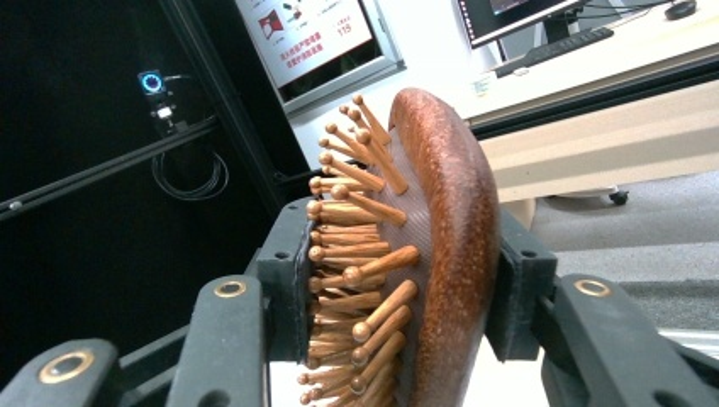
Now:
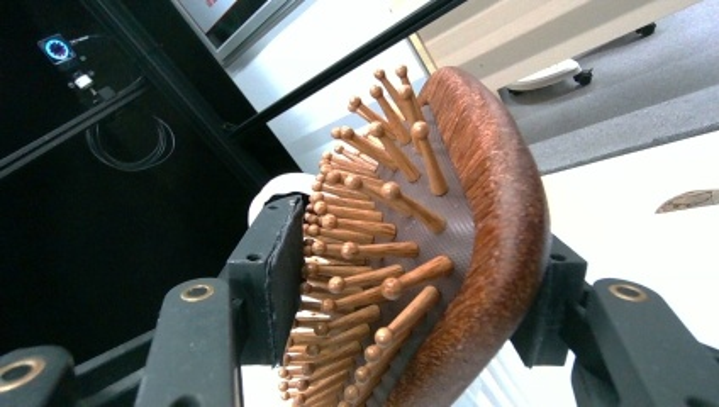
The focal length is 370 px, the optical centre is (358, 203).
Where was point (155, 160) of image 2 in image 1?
[205, 193]
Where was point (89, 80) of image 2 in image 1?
[169, 112]
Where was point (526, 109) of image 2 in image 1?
[558, 214]
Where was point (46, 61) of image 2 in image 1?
[139, 91]
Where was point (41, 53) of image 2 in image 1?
[138, 84]
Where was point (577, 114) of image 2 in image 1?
[609, 232]
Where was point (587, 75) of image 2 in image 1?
[623, 196]
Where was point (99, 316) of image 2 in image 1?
[117, 334]
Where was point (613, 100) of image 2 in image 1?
[646, 228]
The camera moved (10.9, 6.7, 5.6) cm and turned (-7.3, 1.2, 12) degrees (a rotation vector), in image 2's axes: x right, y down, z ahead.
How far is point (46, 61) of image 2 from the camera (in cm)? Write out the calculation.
Match in image 1: (139, 91)
Lens distortion: small
Corrected for the turn = (139, 91) rotated by (7.3, -1.2, -12) degrees = (95, 88)
Parallax in x = 95 − 46 = 49 px
Pixels from centre = 95 − 358 = -263 px
Depth = (focal length × move right − pixels from centre × move ahead) / parallax = (370 × 10.9 − (-263) × 5.6) / 49 = (4033 − (-1472.8)) / 49 = 5505.8 / 49 = 112.4 cm
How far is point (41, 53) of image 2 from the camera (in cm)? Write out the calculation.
Match in image 1: (138, 84)
Lens distortion: small
Corrected for the turn = (138, 84) rotated by (7.3, -1.2, -12) degrees = (91, 81)
Parallax in x = 91 − 41 = 50 px
Pixels from centre = 91 − 358 = -267 px
Depth = (focal length × move right − pixels from centre × move ahead) / parallax = (370 × 10.9 − (-267) × 5.6) / 50 = (4033 − (-1495.2)) / 50 = 5528.2 / 50 = 110.6 cm
